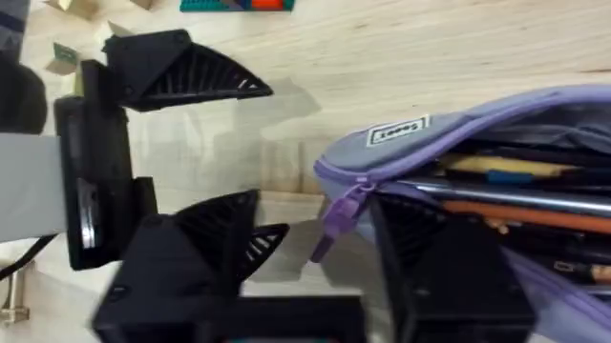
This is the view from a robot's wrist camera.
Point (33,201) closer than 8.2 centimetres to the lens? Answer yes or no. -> No
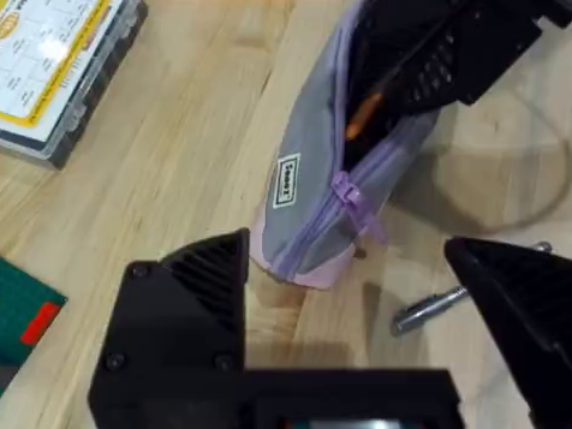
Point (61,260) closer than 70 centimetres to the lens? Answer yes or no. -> Yes
